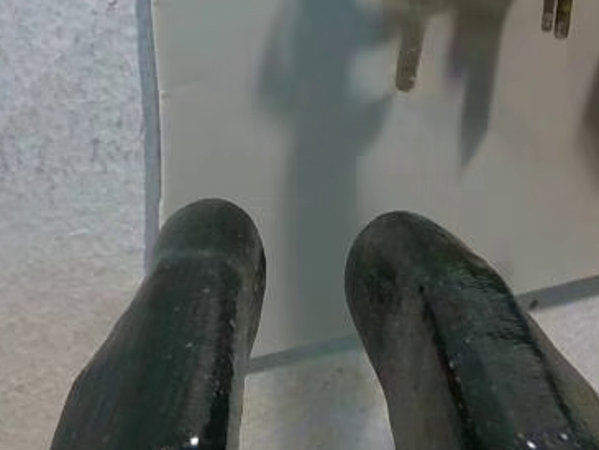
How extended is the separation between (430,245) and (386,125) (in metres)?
0.13

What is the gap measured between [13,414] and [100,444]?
0.15 metres

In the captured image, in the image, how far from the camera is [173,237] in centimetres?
8.3

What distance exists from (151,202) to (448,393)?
0.417 feet

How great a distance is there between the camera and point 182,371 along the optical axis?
0.06m

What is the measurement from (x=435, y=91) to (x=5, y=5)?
0.13 metres

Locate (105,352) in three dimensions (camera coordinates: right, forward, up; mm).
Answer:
(-19, 65, -12)

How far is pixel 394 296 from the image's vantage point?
8.5 cm

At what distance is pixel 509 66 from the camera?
0.734ft

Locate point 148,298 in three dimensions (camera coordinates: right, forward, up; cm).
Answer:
(-1.6, 7.0, -0.8)

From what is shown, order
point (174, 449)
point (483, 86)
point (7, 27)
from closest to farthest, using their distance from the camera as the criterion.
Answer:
1. point (174, 449)
2. point (7, 27)
3. point (483, 86)

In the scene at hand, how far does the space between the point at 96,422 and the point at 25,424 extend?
149 millimetres

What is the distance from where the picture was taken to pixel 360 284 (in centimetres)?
10.0

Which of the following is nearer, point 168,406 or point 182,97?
point 168,406

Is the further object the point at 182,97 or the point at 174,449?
the point at 182,97

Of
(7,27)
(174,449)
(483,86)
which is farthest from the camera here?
(483,86)

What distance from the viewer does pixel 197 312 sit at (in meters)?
0.07

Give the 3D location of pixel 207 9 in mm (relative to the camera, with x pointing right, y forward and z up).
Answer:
(-24, 167, 55)

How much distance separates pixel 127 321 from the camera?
68 mm

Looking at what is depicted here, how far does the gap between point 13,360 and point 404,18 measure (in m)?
0.15

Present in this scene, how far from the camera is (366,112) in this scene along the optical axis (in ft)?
0.66

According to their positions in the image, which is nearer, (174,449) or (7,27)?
(174,449)

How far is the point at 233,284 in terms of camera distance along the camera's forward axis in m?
0.07
